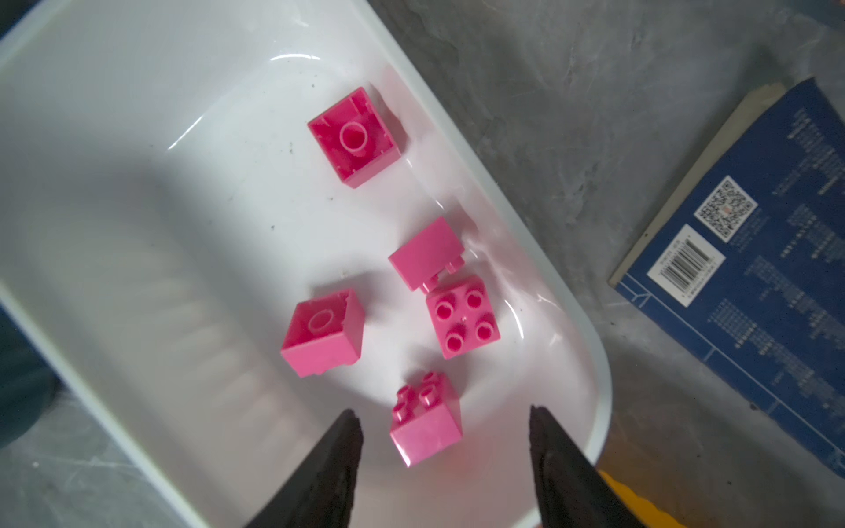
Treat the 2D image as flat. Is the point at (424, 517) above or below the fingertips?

The point at (424, 517) appears below the fingertips in the 2D image.

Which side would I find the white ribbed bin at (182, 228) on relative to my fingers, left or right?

Left, as far as I can tell.

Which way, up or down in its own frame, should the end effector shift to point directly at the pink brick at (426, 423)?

For pointing at the pink brick at (426, 423), the required vertical shift in the gripper's frame is down.

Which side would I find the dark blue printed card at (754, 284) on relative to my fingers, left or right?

Right, as far as I can tell.

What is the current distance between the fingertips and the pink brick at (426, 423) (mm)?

Around 62 mm, I'd say.

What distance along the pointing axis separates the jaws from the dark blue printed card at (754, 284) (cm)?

Approx. 8.5 cm.

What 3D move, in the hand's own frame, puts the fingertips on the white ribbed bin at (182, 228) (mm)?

The gripper should go 142 mm left, 29 mm up and 88 mm forward.

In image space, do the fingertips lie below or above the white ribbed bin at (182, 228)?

In the image, the fingertips are below the white ribbed bin at (182, 228).

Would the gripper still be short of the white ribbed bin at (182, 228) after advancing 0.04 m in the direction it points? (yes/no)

yes

